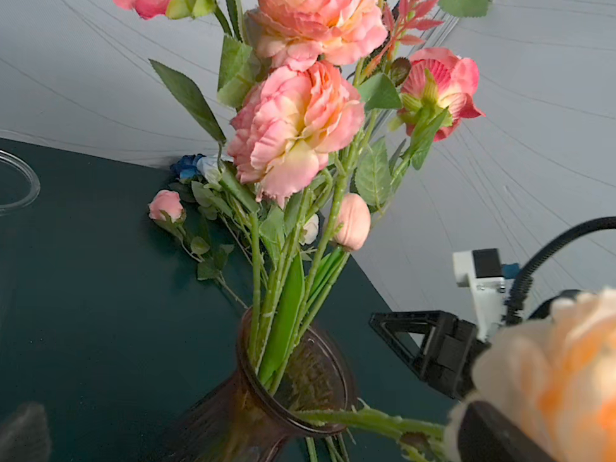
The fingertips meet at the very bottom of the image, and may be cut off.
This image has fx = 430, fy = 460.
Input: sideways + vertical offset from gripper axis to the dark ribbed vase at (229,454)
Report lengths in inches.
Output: The in-plane displacement from the gripper axis to the dark ribbed vase at (229,454) amounts to 0.5 inches to the left and 8.2 inches down.
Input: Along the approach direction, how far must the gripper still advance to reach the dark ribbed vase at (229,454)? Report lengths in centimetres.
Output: The dark ribbed vase at (229,454) is 13.1 centimetres ahead.
